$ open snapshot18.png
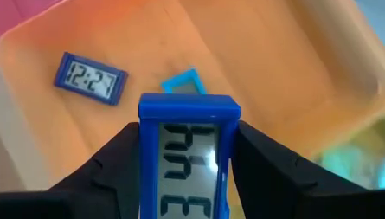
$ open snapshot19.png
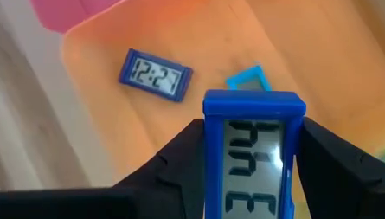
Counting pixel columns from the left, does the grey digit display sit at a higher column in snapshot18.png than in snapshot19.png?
No
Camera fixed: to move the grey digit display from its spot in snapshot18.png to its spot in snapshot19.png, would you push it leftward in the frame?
No
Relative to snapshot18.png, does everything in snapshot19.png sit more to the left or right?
Right
